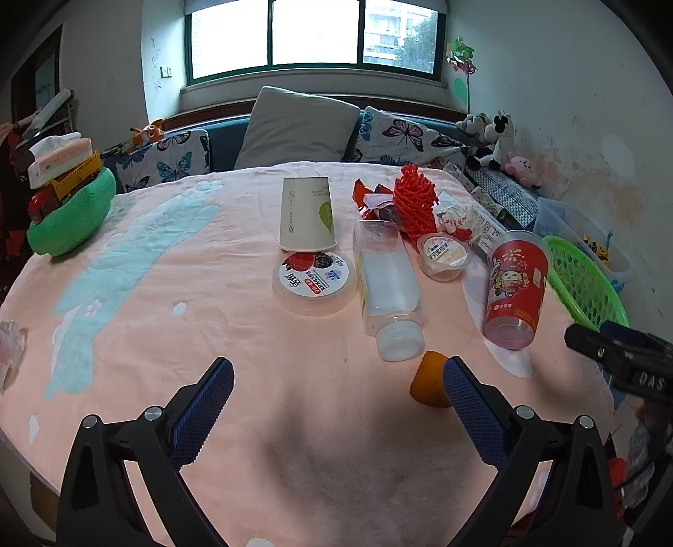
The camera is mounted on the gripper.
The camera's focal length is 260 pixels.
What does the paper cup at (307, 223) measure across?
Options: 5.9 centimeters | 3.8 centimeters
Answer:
5.9 centimeters
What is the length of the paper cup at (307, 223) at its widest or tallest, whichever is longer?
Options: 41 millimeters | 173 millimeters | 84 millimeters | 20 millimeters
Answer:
84 millimeters
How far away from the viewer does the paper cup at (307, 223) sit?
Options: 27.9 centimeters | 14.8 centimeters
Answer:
27.9 centimeters
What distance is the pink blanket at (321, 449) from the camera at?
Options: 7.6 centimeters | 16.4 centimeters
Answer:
16.4 centimeters
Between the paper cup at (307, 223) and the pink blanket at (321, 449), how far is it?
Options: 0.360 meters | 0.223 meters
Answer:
0.223 meters
